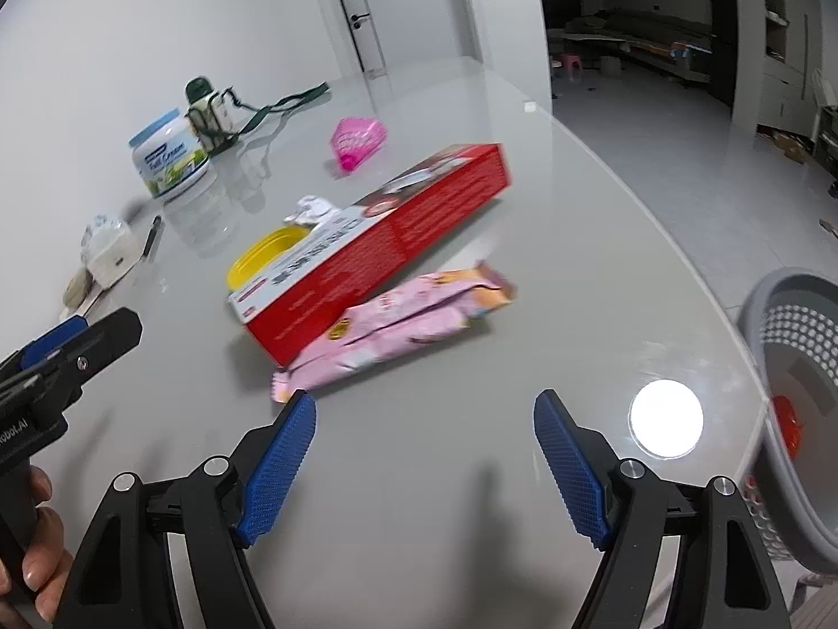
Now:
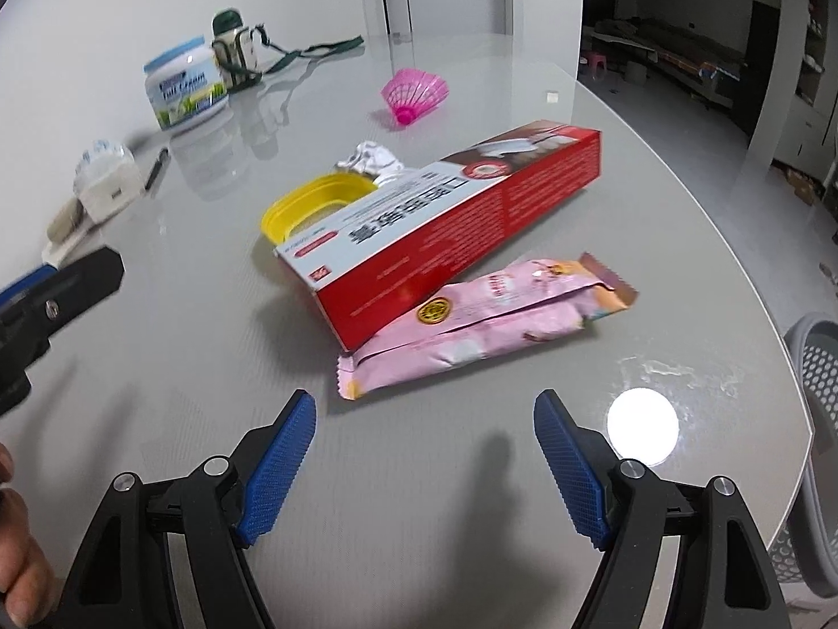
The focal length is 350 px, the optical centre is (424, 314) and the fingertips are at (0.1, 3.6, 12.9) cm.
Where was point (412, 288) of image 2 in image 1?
[324, 314]
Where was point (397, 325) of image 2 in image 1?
[315, 343]
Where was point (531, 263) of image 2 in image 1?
[420, 278]
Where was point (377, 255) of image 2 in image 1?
[286, 293]
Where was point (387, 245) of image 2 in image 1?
[292, 284]
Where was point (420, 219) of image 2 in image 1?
[318, 260]
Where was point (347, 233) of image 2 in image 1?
[272, 279]
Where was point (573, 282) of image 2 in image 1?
[453, 288]
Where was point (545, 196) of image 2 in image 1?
[443, 216]
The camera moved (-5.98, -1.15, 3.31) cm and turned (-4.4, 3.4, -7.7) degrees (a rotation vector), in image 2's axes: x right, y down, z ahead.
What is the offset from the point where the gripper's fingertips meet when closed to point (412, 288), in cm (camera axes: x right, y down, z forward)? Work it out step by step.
Same point in image 1: (324, 314)
Lens distortion: small
With the camera's turn undone = (324, 314) rotated by (4.4, -3.4, 7.7) degrees = (303, 272)
Parallax in x = 303 - 412 = -109 px
Pixels from centre = 303 - 424 = -121 px
Depth = (focal length * move right - pixels from centre * move ahead) / parallax = (350 * (-5.98) - (-121) * 3.31) / (-109) = (-2093 - (-400.51)) / (-109) = -1692.49 / (-109) = 15.5 cm
Right of the camera = (x - centre x) * depth / focal length = (412 - 424) * 15.5 / 350 = -0.5 cm
Down from the camera = (y - centre y) * depth / focal length = (288 - 314) * 15.5 / 350 = -1.2 cm
From the fingertips = (right, down, depth) - fingertips = (-0.5, -1.2, 15.5) - (0.1, 3.6, 12.9) = (-0.6, -4.8, 2.6) cm
Is that point where the fingertips would close? no
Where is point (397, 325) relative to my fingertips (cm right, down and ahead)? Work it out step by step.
Same point in image 1: (315, 343)
Lens distortion: small
With the camera's turn undone = (315, 343) rotated by (4.4, -3.4, 7.7) degrees = (291, 300)
Parallax in x = 291 - 397 = -106 px
Pixels from centre = 291 - 424 = -133 px
Depth = (focal length * move right - pixels from centre * move ahead) / parallax = (350 * (-5.98) - (-133) * 3.31) / (-106) = (-2093 - (-440.23)) / (-106) = -1652.77 / (-106) = 15.6 cm
Right of the camera = (x - centre x) * depth / focal length = (397 - 424) * 15.6 / 350 = -1.2 cm
Down from the camera = (y - centre y) * depth / focal length = (325 - 314) * 15.6 / 350 = 0.5 cm
From the fingertips = (right, down, depth) - fingertips = (-1.2, 0.5, 15.6) - (0.1, 3.6, 12.9) = (-1.3, -3.1, 2.7) cm
Is that point where the fingertips would close? no
